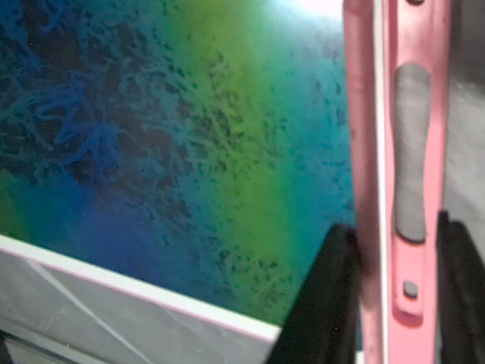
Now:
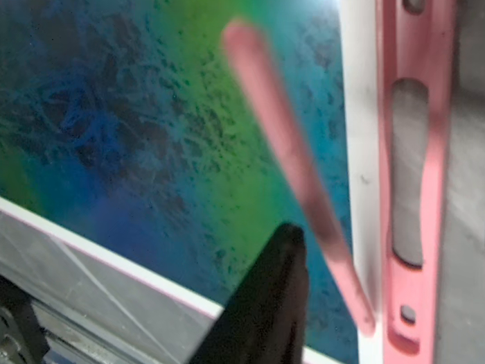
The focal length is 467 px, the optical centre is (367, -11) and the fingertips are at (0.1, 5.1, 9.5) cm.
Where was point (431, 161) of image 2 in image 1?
[433, 139]
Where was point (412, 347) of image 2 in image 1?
[415, 320]
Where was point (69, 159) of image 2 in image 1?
[62, 176]
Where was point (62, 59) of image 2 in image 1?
[60, 74]
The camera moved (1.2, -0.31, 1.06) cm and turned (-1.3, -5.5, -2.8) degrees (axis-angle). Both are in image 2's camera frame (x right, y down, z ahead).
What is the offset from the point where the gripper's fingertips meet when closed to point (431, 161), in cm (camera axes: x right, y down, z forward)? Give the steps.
In image 1: (433, 139)
Lens distortion: small
Corrected for the turn = (433, 139) rotated by (1.3, 5.5, 2.8) degrees = (472, 134)
Parallax in x = 472 - 431 = 41 px
Pixels from centre = 472 - 367 = 105 px
Depth = (focal length × move right - pixels from centre × move ahead) / parallax = (467 × 1.2 - 105 × 1.06) / 41 = (560.4 - 111.3) / 41 = 449.1 / 41 = 11.0 cm
Right of the camera ≈ 1.5 cm
Down from the camera ≈ 3.8 cm
From the fingertips = (right, down, depth) - fingertips = (1.5, 3.8, 11.0) - (0.1, 5.1, 9.5) = (1.4, -1.3, 1.5) cm
Between the fingers? no
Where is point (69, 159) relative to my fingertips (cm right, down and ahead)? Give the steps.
In image 1: (62, 176)
Lens distortion: small
Corrected for the turn = (62, 176) rotated by (1.3, 5.5, 2.8) degrees = (117, 141)
Parallax in x = 117 - 69 = 48 px
Pixels from centre = 117 - 367 = -250 px
Depth = (focal length × move right - pixels from centre × move ahead) / parallax = (467 × 1.2 - (-250) × 1.06) / 48 = (560.4 - (-265)) / 48 = 825.4 / 48 = 17.2 cm
Right of the camera ≈ -11.0 cm
Down from the camera ≈ 5.9 cm
From the fingertips = (right, down, depth) - fingertips = (-11.0, 5.9, 17.2) - (0.1, 5.1, 9.5) = (-11.1, 0.8, 7.7) cm
Between the fingers? no
